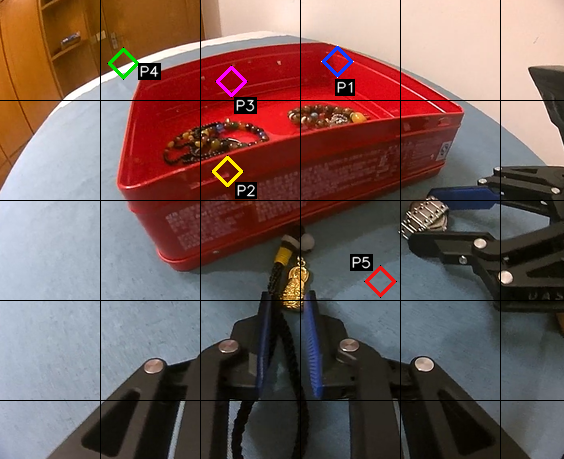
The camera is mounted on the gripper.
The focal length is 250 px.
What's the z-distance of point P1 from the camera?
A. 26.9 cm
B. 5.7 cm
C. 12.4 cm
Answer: A.
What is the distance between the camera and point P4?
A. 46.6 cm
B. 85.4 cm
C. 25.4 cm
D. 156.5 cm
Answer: D.
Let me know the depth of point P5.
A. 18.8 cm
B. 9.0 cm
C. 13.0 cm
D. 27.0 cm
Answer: C.
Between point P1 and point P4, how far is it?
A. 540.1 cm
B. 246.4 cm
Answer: B.
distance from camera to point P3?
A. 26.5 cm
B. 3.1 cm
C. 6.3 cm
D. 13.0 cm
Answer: A.
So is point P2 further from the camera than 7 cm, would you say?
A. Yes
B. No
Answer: A.
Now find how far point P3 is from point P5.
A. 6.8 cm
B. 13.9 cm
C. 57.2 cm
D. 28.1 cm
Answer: D.
